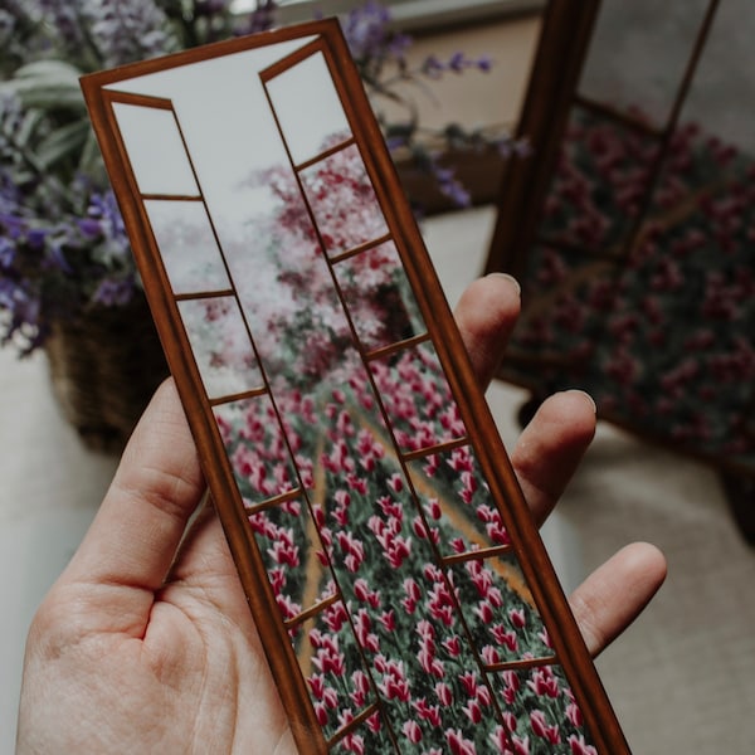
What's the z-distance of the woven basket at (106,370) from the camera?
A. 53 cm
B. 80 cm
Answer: B.
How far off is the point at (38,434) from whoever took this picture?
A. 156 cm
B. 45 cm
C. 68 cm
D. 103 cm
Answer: D.
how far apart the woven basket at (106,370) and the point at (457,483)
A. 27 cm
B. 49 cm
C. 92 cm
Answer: A.
